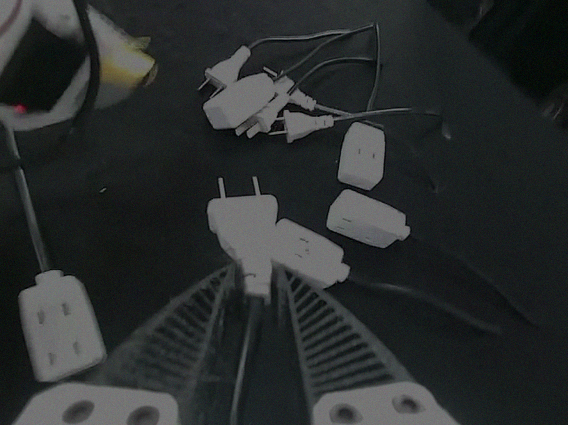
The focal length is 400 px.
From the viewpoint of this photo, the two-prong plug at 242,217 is 12.8 cm away.
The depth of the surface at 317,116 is 31.5 cm.
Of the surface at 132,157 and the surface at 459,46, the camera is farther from the surface at 459,46.
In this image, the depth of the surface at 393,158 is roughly 31.6 cm.
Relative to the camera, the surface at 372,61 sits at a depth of 34.6 cm.
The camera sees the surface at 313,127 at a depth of 30.0 cm.
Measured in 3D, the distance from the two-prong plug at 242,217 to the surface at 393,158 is 21.8 cm.
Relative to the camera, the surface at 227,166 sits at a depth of 27.8 cm.
